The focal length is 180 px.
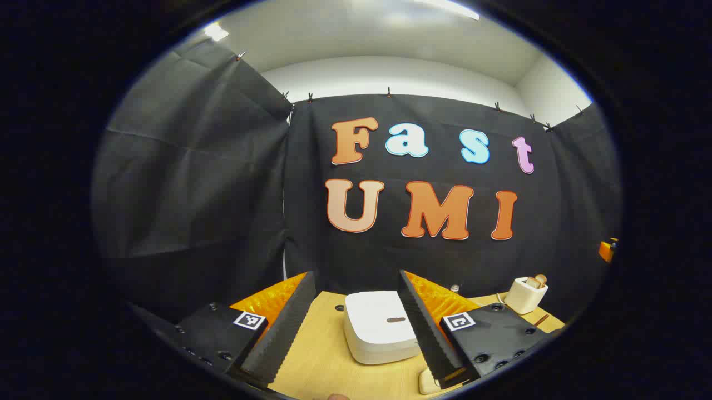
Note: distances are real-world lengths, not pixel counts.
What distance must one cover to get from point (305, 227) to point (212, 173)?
618mm

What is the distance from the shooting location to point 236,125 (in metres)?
0.637

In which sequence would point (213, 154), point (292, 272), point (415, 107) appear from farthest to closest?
1. point (292, 272)
2. point (415, 107)
3. point (213, 154)

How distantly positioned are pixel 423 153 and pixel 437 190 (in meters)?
0.230

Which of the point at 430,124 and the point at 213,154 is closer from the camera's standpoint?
the point at 213,154

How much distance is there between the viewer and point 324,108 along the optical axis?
1.025 metres

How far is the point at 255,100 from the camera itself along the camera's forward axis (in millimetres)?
720

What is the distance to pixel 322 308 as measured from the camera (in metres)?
0.676

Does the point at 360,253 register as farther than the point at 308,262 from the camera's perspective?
No

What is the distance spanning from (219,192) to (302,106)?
2.976ft

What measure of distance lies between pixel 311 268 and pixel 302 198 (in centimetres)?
48.3

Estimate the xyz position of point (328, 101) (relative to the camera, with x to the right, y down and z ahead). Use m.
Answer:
(-0.183, -0.771, 1.029)

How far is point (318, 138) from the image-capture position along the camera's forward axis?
39.43 inches

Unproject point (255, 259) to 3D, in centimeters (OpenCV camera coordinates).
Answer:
(-50.3, 33.5, 75.3)

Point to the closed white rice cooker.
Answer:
(378, 328)

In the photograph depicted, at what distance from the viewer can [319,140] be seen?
99.8 centimetres

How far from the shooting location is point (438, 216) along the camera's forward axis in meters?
0.796

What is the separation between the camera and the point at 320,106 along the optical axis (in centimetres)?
103.6
